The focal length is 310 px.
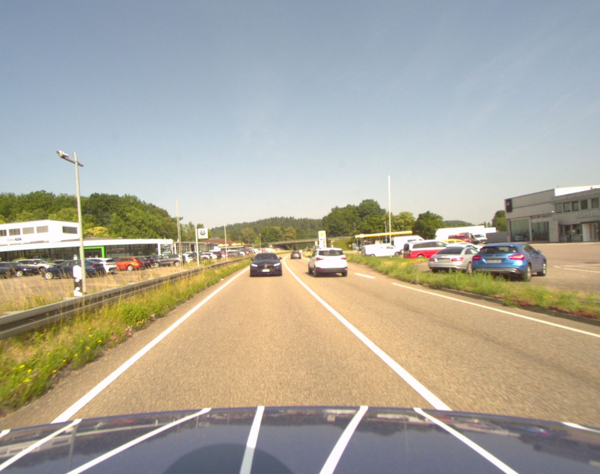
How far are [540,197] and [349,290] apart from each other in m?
59.8

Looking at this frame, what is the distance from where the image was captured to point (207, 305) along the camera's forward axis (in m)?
9.26

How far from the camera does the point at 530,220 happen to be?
6019cm

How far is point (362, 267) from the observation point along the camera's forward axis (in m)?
26.8

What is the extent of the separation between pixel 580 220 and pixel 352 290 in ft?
157

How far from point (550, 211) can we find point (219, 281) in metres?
60.6

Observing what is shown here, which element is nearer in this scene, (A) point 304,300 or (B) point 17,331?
(B) point 17,331

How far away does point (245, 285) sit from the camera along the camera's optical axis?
1461 centimetres

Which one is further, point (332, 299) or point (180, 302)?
point (332, 299)

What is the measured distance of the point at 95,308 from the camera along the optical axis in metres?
5.45

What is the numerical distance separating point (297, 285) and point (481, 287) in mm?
7124

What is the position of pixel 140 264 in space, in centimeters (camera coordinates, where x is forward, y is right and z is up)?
(2993, -1690, -293)

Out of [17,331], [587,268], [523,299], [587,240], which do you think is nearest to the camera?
[17,331]

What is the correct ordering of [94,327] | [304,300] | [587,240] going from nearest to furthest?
[94,327] < [304,300] < [587,240]

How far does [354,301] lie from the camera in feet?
32.4

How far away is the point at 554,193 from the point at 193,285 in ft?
205

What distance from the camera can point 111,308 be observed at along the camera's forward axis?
18.5 feet

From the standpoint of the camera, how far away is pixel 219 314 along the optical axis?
7.83 meters

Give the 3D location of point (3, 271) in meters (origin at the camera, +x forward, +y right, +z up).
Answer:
(23.80, -26.52, -2.96)

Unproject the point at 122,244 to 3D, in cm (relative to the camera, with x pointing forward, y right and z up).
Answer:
(6751, -4257, -167)

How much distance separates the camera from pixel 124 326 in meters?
5.55

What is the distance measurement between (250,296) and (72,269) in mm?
18835

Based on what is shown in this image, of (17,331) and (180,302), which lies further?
(180,302)
